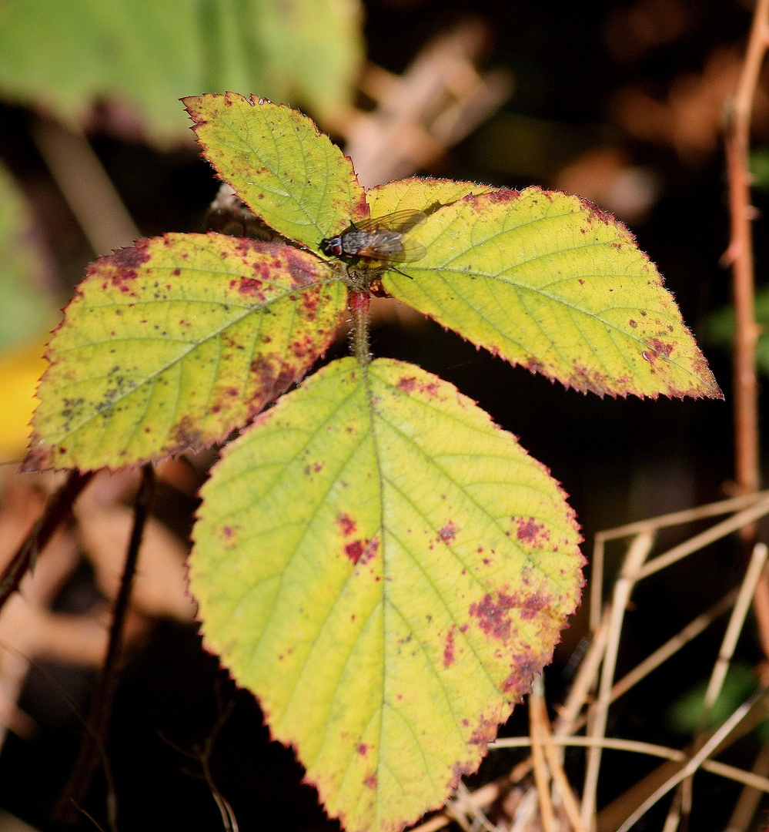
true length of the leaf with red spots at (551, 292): 35mm
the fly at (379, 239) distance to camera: 98mm
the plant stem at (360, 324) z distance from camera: 98mm
